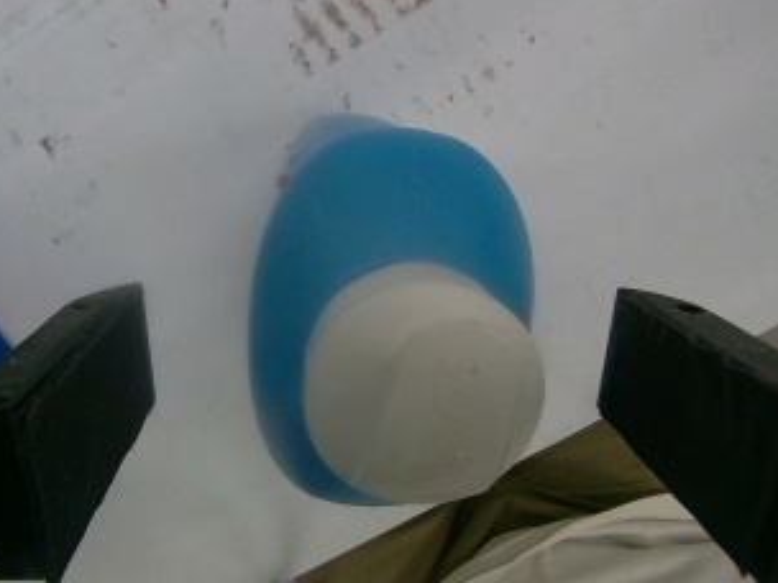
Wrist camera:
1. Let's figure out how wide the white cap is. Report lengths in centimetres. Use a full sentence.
The width across the white cap works out to 3.2 centimetres.
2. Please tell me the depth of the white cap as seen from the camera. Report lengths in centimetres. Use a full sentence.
The camera is separated from the white cap by 6.5 centimetres.
